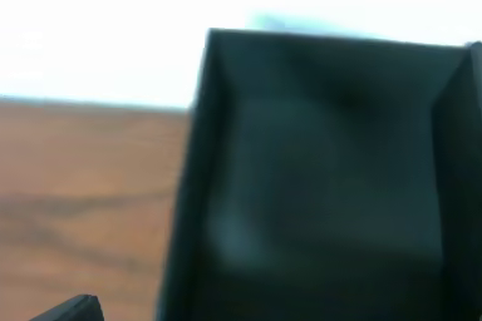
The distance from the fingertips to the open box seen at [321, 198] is 222 mm.
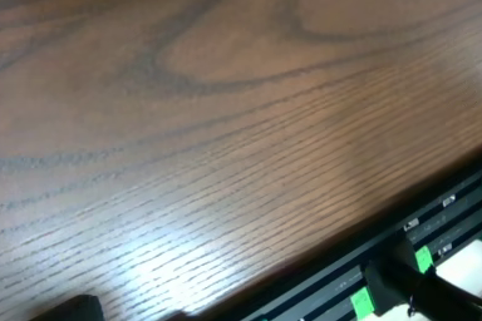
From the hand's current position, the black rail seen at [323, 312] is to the right.
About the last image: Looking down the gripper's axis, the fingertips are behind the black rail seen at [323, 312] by 156 mm.
